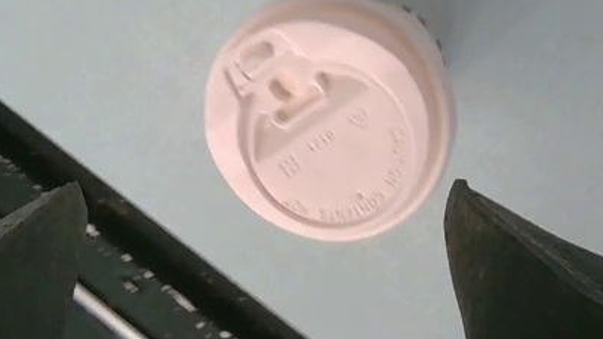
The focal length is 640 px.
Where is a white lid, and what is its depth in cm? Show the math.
Location: (331, 107)
Endpoints: (206, 89), (449, 143)
Size in the image = √((449 − 206)² + (143 − 89)²) = 249 px
Physical size ≈ 8.5 cm
Distance = focal length × physical size ÷ size in the image = 640 × 8.5 ÷ 249 = 21.8 cm
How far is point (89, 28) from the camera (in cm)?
37.8
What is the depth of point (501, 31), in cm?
29.9
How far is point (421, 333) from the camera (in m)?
0.358
